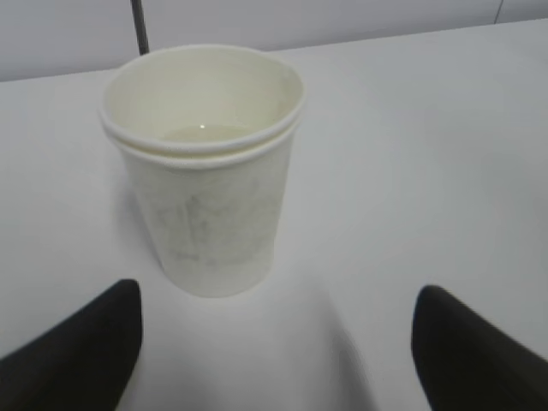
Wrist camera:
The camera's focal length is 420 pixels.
From where the picture was taken, the surface at column 158, row 64 is about 167 millimetres away.
From where the picture was taken, the surface at column 306, row 235 is about 207 millimetres away.
From where the picture was taken, the surface at column 351, row 241 is about 205 millimetres away.
